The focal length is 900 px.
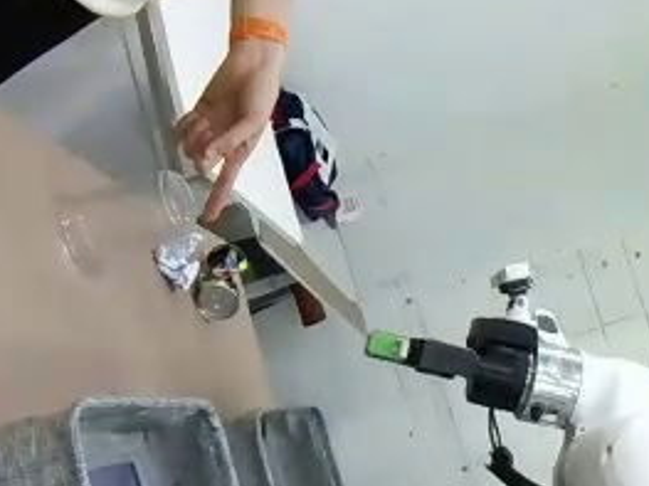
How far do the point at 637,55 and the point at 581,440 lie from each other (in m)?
2.902

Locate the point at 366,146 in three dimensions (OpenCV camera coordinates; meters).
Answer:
(0.170, -0.403, 3.722)

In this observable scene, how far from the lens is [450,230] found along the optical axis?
3.730m

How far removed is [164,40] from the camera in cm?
134.6

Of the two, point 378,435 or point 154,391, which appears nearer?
point 154,391

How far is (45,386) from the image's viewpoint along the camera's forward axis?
66.8 centimetres

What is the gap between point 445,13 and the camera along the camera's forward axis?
284.4 centimetres

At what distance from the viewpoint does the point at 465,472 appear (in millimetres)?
3519

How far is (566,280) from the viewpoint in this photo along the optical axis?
3588mm

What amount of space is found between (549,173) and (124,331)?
10.086 ft

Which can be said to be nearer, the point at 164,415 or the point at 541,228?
the point at 164,415

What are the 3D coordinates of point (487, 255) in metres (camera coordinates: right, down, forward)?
(0.673, 0.046, 3.677)

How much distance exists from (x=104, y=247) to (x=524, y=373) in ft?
1.367

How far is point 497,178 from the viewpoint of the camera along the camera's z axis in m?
3.726

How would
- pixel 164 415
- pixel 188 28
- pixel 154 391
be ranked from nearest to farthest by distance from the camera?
pixel 164 415
pixel 154 391
pixel 188 28

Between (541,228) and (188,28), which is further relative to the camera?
(541,228)

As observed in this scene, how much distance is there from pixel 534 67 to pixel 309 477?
8.459 ft

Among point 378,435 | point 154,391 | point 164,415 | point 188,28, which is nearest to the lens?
point 164,415

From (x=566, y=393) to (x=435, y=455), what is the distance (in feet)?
9.203

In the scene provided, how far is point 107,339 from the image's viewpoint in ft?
2.652

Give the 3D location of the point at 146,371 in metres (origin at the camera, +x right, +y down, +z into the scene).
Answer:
(-0.176, 0.123, 0.864)

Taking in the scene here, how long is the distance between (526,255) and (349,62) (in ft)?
3.864

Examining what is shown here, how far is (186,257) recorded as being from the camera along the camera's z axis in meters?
1.061
